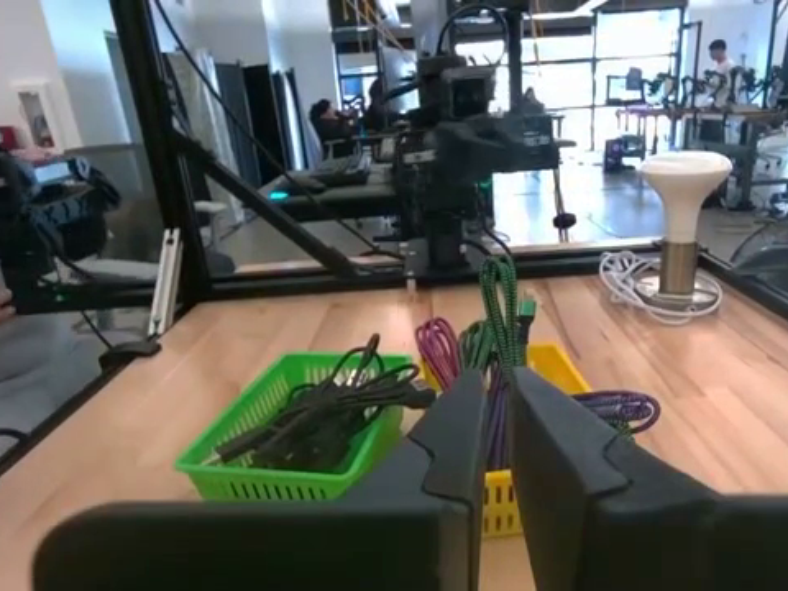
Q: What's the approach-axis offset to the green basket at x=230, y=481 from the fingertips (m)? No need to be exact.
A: 0.15 meters
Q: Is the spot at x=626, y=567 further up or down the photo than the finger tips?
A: down
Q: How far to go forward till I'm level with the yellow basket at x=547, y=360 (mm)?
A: 273 millimeters
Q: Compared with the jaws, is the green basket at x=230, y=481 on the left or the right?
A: left
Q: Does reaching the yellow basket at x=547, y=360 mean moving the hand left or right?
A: right
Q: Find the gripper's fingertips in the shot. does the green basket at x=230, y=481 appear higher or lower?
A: lower
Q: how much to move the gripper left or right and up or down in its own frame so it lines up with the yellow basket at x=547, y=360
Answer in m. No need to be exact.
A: right by 0.07 meters, then down by 0.13 meters
